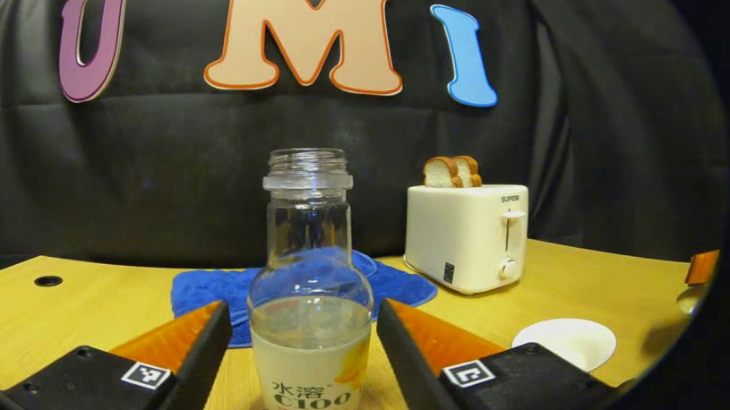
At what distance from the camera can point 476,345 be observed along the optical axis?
0.328 ft

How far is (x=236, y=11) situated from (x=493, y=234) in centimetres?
52.6

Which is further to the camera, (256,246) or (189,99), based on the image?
(256,246)

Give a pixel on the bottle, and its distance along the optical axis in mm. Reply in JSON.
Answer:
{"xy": [310, 319], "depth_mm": 108}

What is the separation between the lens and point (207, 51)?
1.058 ft

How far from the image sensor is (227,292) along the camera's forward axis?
30.1 cm

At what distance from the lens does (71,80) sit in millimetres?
223

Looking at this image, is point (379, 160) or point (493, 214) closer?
point (493, 214)

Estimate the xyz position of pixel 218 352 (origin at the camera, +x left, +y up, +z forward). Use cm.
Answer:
(6.4, -8.2, 10.6)

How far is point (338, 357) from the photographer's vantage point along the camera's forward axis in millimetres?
110

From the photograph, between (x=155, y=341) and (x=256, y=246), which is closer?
(x=155, y=341)

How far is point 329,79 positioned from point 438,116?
0.731 ft

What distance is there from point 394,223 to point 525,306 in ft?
0.942

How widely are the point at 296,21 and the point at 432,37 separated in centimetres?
28.3

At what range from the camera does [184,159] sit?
0.349m

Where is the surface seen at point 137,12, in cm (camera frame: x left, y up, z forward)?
(35.3, 36.0, 24.8)

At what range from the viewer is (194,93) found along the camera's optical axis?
332mm

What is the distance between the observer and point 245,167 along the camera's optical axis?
39.0 cm
